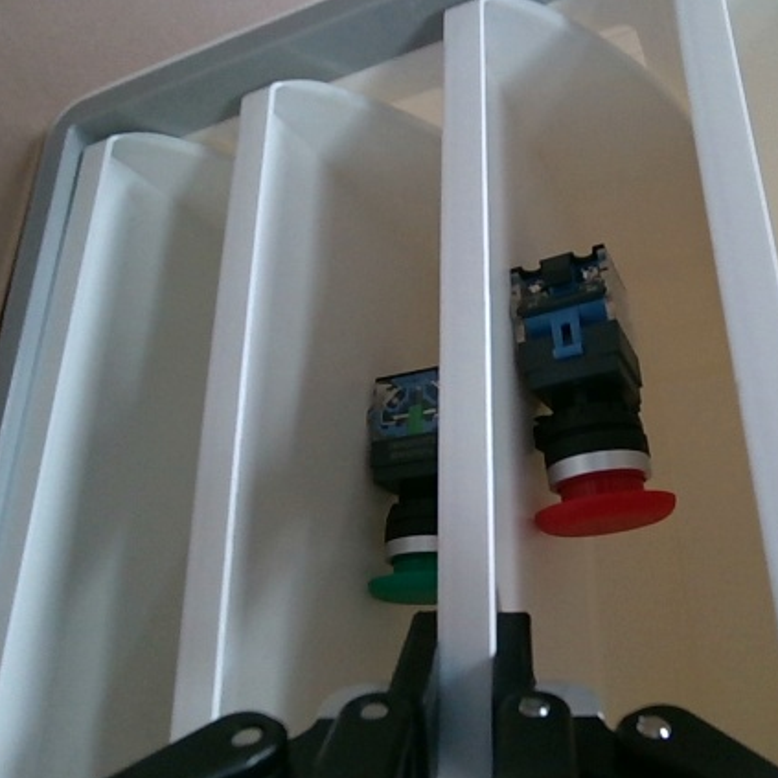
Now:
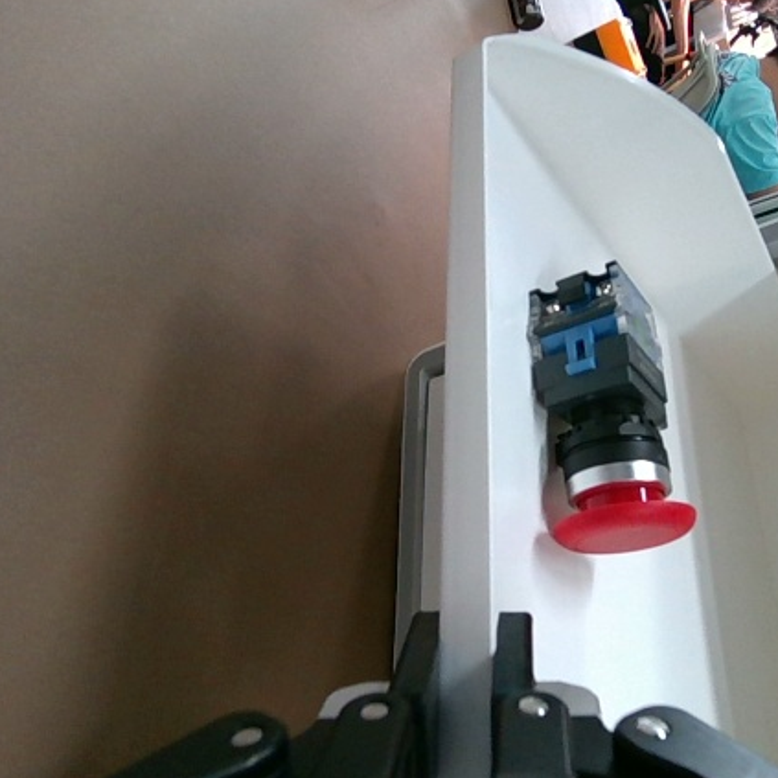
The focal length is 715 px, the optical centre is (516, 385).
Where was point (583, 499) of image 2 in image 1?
moved
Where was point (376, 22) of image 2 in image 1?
out of view
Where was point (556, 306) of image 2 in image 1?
moved
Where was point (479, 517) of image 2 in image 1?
moved
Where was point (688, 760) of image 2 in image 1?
on the gripper
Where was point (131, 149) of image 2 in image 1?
out of view
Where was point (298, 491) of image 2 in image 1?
out of view
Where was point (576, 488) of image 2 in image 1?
moved
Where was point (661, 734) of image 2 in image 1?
on the gripper
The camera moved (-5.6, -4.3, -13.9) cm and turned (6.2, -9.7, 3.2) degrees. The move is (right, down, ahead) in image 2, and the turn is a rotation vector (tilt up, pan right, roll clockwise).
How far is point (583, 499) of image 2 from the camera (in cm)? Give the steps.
In image 1: it moved, so can't triangulate
Depth by eye ≈ 19.7 cm
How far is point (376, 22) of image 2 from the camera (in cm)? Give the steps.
In image 1: out of view, so can't triangulate
Depth by eye ≈ 49.0 cm
